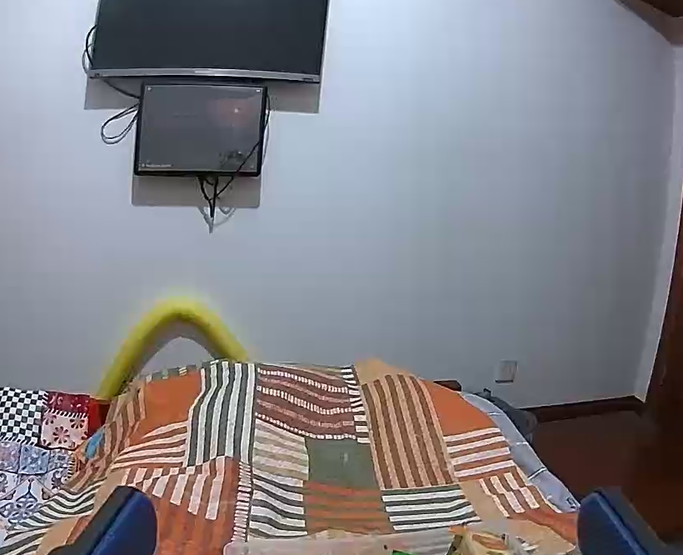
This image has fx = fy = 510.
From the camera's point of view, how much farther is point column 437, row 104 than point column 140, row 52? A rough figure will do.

0.4 m.

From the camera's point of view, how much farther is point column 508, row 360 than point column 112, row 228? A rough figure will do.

0.5 m.

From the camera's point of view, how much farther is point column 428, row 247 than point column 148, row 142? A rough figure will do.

0.4 m.

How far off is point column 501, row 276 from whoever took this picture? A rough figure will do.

1.9 m.

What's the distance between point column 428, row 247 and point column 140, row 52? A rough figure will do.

1.2 m.

